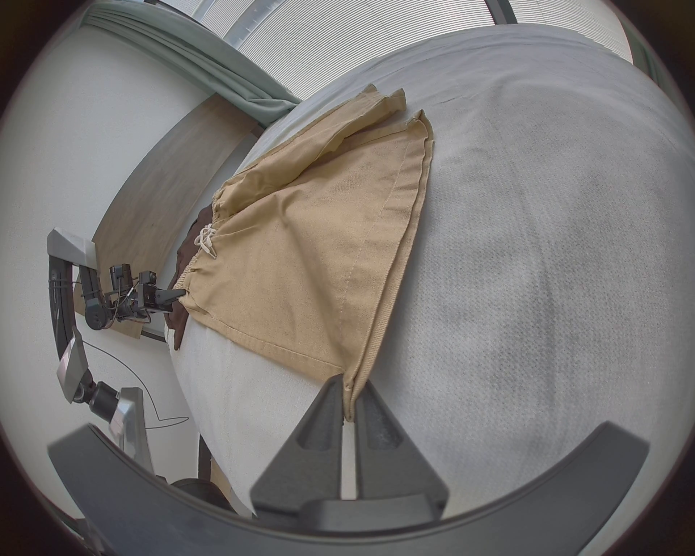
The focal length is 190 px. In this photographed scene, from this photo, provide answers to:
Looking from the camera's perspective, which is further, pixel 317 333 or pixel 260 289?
pixel 260 289

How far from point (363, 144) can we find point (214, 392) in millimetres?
341

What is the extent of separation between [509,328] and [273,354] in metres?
0.152

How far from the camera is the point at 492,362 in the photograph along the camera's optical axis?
0.206ft

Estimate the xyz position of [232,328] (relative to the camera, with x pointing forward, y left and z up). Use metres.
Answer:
(0.183, 0.124, -0.055)

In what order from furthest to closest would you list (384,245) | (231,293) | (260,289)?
(231,293), (260,289), (384,245)

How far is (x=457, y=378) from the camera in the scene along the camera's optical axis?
69 mm

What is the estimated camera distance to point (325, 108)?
0.376m

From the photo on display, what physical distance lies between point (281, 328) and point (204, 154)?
1.239 meters

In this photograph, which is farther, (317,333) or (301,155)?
(301,155)

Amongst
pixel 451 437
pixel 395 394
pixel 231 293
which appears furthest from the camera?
pixel 231 293

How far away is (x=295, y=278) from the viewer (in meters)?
0.153

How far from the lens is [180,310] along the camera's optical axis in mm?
381

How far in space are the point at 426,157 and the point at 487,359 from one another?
0.137 m

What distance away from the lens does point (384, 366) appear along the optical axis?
0.091 meters

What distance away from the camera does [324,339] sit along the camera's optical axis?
115mm

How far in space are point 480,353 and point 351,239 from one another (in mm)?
96

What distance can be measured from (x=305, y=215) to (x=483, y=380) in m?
0.171

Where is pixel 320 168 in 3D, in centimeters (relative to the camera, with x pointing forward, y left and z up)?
(19.3, 2.9, 12.5)

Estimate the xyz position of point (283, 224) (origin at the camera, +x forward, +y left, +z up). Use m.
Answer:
(0.198, 0.070, 0.061)

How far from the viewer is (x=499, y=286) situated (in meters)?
0.072

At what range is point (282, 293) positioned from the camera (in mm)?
157

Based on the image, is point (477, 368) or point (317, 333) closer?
point (477, 368)
